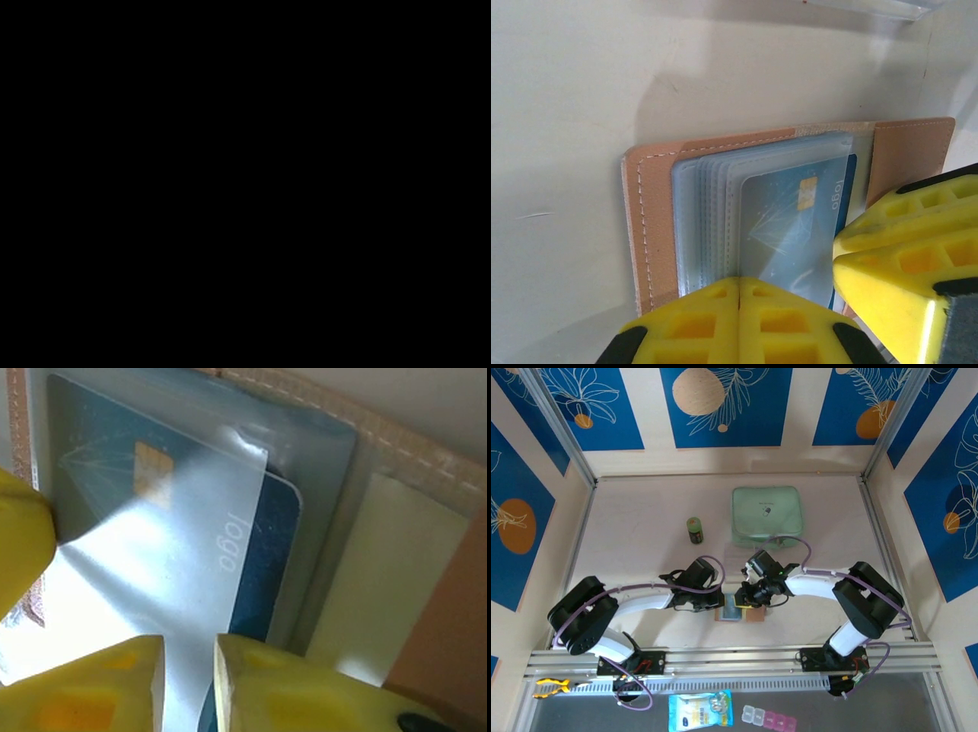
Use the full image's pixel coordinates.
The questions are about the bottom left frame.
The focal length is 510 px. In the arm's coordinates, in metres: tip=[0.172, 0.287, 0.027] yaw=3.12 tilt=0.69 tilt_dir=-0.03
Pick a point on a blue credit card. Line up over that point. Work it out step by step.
Blue credit card: pixel (162, 504)
Spot straight below the gripper: (209, 643)
Gap right in the picture ~ -0.013 m
Gap up in the picture ~ 0.026 m
Picture right, in the arm's axes = (cos(yaw), sin(yaw)) = (cos(3.12), sin(3.12)) = (-1.000, 0.022)
Picture up, in the arm's axes = (-sin(yaw), cos(yaw)) = (-0.022, -1.000)
Move = gap right * picture right + gap up * picture up = -0.013 * (-1.000, 0.022) + 0.026 * (-0.022, -1.000) = (0.012, -0.026) m
New position = tip + move = (0.172, 0.287) + (0.012, -0.026) = (0.184, 0.261) m
Distance to move = sqrt(0.012**2 + (-0.026)**2) = 0.029 m
Lined up before moving (within 0.02 m)? 0.029 >= 0.02, so no
